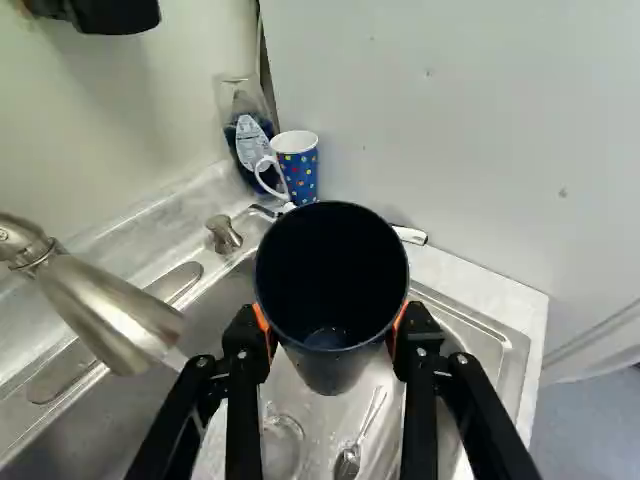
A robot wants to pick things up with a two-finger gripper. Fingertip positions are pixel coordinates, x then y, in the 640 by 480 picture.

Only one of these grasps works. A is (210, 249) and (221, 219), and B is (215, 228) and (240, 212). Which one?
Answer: A

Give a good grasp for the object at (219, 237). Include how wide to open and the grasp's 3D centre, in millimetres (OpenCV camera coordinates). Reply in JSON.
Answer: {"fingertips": [[199, 237], [249, 231]], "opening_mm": 89, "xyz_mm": [-192, -27, 438]}

